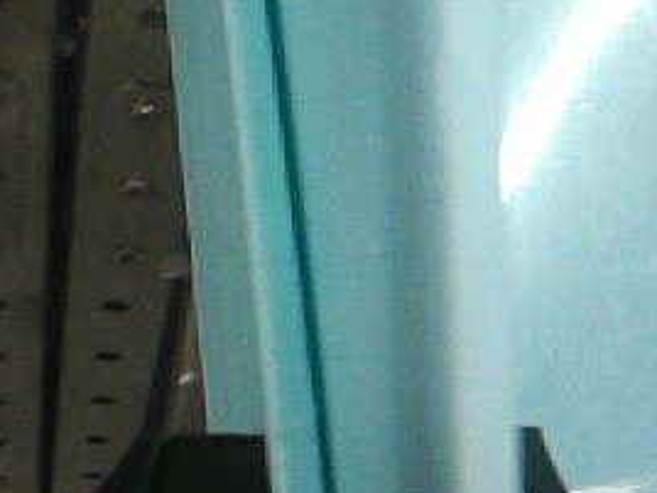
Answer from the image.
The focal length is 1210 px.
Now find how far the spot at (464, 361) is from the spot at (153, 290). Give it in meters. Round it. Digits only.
0.49
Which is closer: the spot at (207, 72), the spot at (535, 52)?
spot at (207, 72)
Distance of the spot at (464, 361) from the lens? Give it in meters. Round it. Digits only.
0.08
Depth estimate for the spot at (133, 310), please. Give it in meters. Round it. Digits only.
0.57
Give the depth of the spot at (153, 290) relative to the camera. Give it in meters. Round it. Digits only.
0.56
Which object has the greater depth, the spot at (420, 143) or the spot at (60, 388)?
spot at (60, 388)
